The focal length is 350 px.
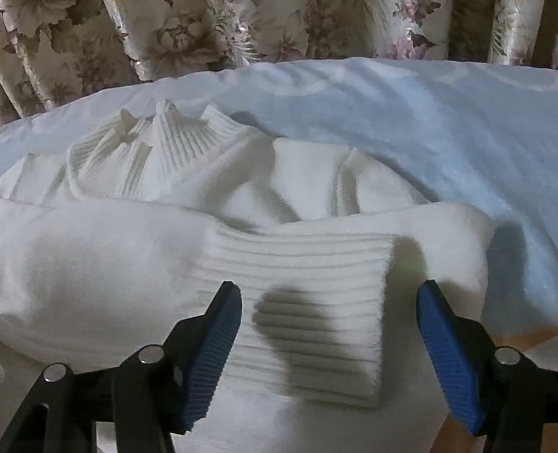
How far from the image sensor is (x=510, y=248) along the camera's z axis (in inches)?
5.58

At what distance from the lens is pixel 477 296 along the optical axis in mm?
108

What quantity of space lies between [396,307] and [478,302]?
0.031 meters

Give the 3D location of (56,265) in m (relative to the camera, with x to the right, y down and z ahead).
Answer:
(-0.129, 0.025, 0.171)

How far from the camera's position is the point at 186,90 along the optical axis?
11.63 inches

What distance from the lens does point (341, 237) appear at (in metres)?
0.129

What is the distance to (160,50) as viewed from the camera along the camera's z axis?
497 millimetres

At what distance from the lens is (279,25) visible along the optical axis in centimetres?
38.1

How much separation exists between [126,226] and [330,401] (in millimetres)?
133

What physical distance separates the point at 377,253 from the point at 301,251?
0.100 feet

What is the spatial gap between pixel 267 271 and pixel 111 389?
0.260ft

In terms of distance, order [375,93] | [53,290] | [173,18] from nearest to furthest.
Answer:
[53,290]
[375,93]
[173,18]

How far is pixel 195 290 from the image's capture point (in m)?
0.149

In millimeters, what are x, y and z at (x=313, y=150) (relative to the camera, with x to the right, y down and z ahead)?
(19, -43, 194)

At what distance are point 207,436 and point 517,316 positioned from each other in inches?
5.47

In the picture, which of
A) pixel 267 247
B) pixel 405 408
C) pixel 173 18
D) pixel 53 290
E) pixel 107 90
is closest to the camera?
pixel 405 408

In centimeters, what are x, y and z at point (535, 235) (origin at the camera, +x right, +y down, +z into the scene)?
(12.8, 0.7, 14.1)

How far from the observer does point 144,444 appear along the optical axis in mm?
54

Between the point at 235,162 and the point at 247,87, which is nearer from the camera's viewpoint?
the point at 235,162

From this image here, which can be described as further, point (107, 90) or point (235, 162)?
point (107, 90)

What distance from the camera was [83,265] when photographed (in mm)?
169

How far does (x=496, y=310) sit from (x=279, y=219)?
0.109 metres
